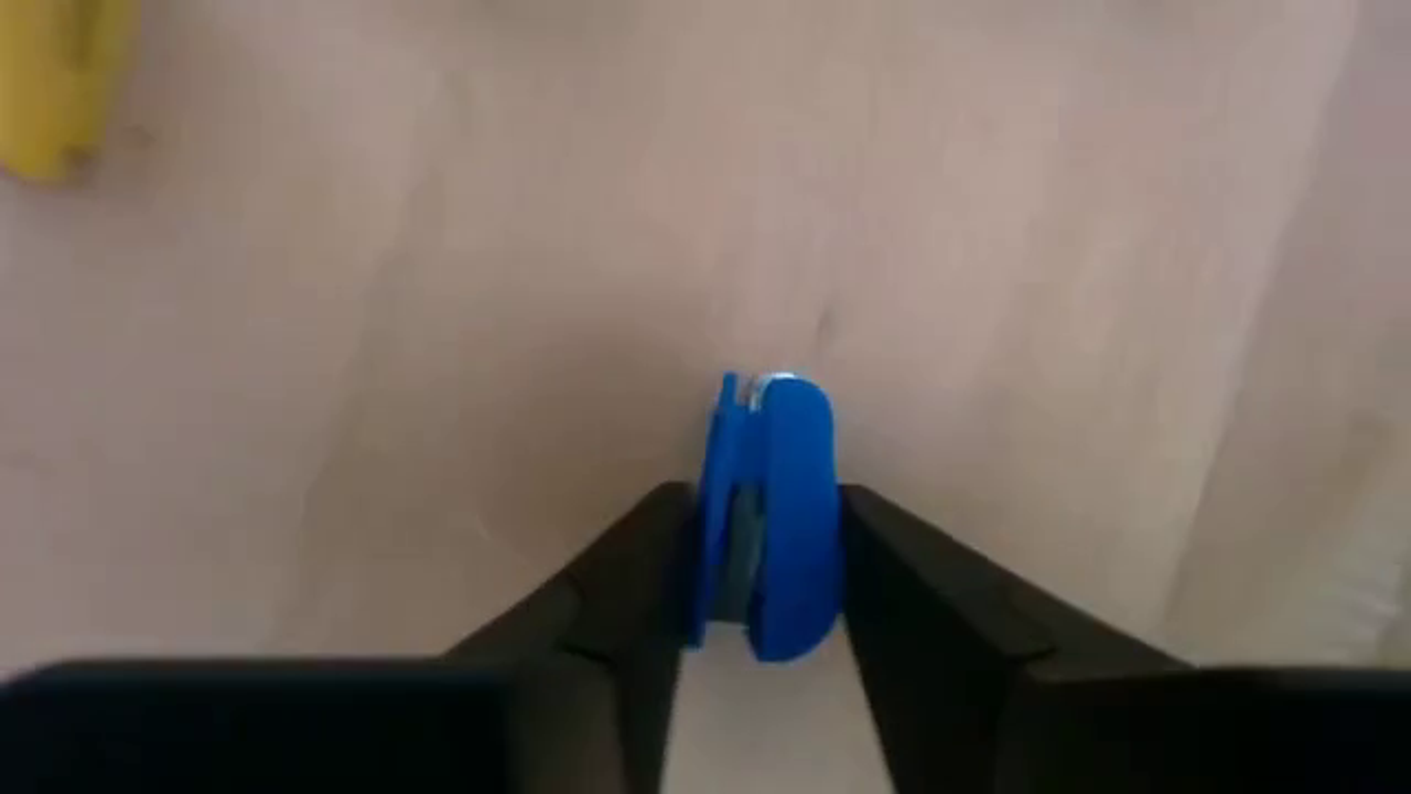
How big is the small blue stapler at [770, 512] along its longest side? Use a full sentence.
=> Based on the photo, the length of the small blue stapler at [770, 512] is estimated at 38 millimetres.
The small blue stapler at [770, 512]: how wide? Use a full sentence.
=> The width of the small blue stapler at [770, 512] is 19 millimetres.
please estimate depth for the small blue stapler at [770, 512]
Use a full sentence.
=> The distance from the camera to the small blue stapler at [770, 512] comes out to 95 millimetres.
